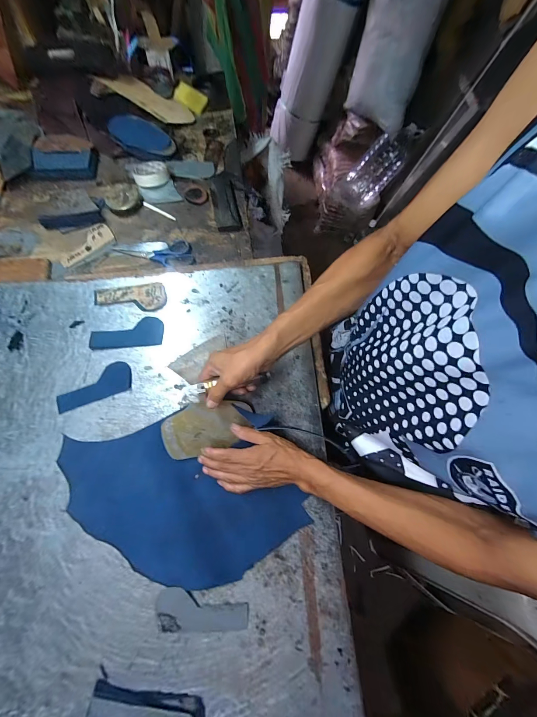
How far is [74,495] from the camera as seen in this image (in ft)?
1.433

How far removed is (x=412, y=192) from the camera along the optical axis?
4.976ft

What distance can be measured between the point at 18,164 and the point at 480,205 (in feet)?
3.090

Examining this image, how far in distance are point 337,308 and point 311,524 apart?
1.103 feet

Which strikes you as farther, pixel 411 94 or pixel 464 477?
pixel 411 94

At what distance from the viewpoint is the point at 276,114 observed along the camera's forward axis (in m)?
1.736

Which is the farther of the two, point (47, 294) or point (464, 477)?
point (47, 294)

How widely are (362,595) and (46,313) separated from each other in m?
1.511

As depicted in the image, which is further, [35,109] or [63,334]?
[35,109]

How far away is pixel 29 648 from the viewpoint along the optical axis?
378mm

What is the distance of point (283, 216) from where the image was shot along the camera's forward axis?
1.000m

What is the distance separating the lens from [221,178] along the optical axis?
0.687 m

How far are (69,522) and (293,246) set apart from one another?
1.715m

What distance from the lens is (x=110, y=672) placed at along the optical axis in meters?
0.370

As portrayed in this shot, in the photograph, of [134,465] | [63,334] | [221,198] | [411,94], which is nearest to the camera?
[134,465]

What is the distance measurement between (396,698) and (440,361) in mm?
1488

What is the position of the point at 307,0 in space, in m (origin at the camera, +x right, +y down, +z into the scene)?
(0.177, -1.616, 1.248)

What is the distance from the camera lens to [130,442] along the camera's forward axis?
46.5 centimetres

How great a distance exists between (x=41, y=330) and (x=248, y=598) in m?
0.582

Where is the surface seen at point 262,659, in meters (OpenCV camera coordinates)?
(-0.008, 0.415, 0.381)

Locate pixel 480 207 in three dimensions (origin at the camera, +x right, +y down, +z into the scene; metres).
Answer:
(0.149, -0.106, 0.194)

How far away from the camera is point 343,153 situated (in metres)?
1.602

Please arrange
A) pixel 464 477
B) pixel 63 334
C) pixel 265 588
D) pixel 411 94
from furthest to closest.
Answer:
pixel 411 94
pixel 63 334
pixel 265 588
pixel 464 477
